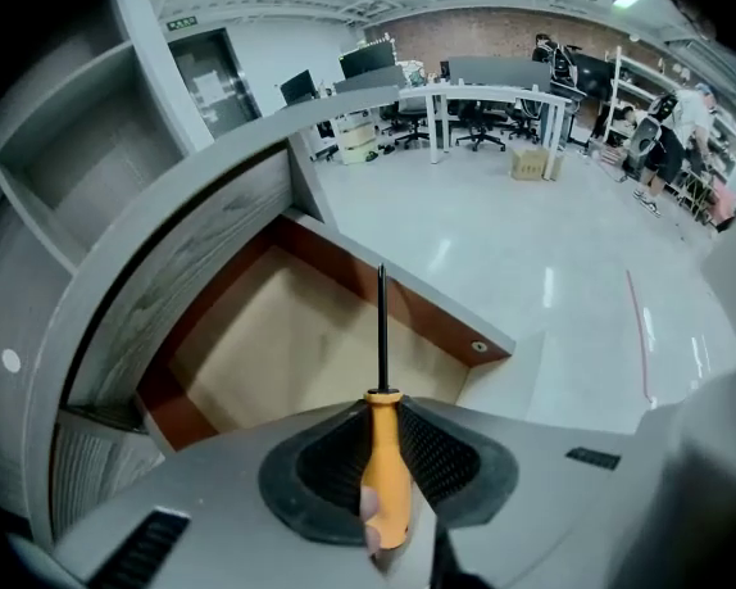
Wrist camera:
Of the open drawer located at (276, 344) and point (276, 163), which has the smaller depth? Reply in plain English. Between the open drawer located at (276, 344) and point (276, 163), the lens is nearest to point (276, 163).
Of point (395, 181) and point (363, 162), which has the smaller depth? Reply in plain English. Between point (395, 181) and point (363, 162), the lens is nearest to point (395, 181).
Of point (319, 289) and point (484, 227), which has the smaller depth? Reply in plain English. Between point (319, 289) and point (484, 227), the lens is nearest to point (319, 289).
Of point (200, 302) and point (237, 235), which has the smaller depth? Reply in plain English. Between point (200, 302) and point (237, 235), the lens is nearest to point (237, 235).
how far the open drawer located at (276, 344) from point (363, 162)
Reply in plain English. In the real scene, the open drawer located at (276, 344) and point (363, 162) are separated by 2.780m, point to point.
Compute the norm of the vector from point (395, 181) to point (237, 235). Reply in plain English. The distance separating point (395, 181) and point (237, 235) is roughly 1.900m.
